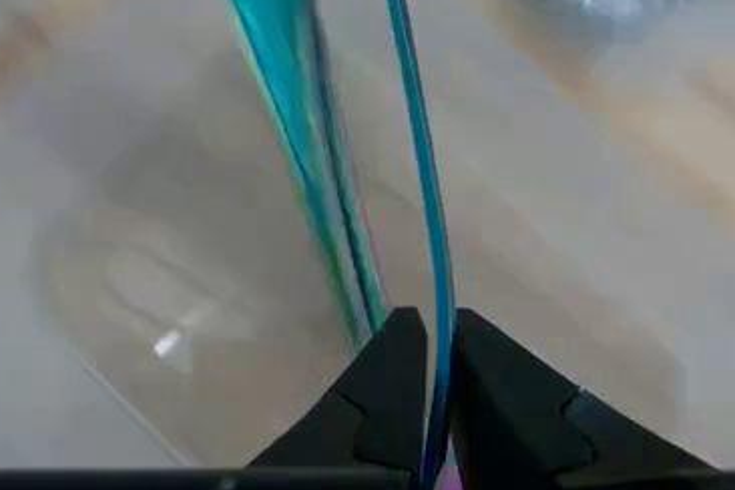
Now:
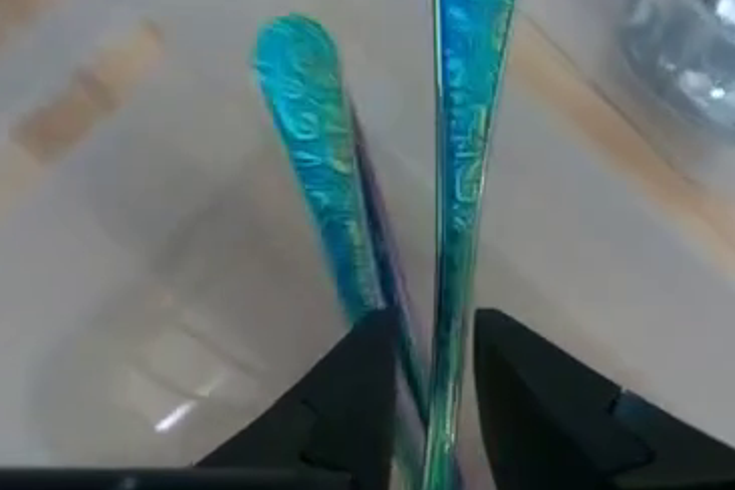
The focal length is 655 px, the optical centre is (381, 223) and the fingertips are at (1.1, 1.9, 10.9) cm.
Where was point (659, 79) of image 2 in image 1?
out of view
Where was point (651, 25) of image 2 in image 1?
out of view
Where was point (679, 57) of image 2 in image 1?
out of view
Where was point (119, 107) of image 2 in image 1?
[59, 44]
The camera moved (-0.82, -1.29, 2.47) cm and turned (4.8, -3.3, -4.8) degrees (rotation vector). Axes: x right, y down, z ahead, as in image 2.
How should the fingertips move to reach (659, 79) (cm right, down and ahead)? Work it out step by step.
Match in image 1: out of view, so can't triangulate
Estimated depth ≈ 18.3 cm
Right of the camera = (x - centre x) * depth / focal length = (659 - 381) * 18.3 / 655 = 7.8 cm
Down from the camera = (y - centre y) * depth / focal length = (79 - 223) * 18.3 / 655 = -4.0 cm
Offset = (right, down, depth) - fingertips = (7.8, -4.0, 18.3) - (1.1, 1.9, 10.9) = (6.7, -5.9, 7.4) cm
Would closing now pinch that exact spot? no
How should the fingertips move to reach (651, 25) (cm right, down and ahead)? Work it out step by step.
Match in image 1: out of view, so can't triangulate
Estimated depth ≈ 19.0 cm
Right of the camera = (x - centre x) * depth / focal length = (651 - 381) * 19.0 / 655 = 7.8 cm
Down from the camera = (y - centre y) * depth / focal length = (25 - 223) * 19.0 / 655 = -5.7 cm
Offset = (right, down, depth) - fingertips = (7.8, -5.7, 19.0) - (1.1, 1.9, 10.9) = (6.7, -7.6, 8.1) cm
Would closing now pinch that exact spot? no
